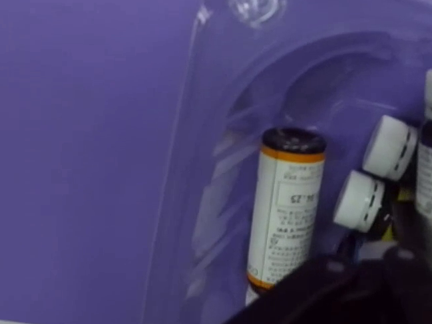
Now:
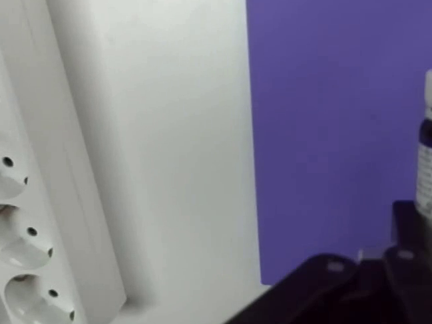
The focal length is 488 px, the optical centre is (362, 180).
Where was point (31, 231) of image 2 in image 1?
out of view
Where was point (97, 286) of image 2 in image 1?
out of view
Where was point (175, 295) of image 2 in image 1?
out of view
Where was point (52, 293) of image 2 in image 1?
out of view
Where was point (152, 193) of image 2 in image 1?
out of view
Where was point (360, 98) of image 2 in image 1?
out of view
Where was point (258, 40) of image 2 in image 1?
out of view
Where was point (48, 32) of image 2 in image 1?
out of view
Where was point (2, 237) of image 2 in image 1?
out of view
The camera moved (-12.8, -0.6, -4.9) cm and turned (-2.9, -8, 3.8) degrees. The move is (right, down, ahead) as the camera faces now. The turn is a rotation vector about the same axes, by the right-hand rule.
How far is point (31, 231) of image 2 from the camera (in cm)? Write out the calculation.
Match in image 1: out of view, so can't triangulate
Estimated depth ≈ 27.6 cm
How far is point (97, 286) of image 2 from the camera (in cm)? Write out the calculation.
Match in image 1: out of view, so can't triangulate
Estimated depth ≈ 28.4 cm
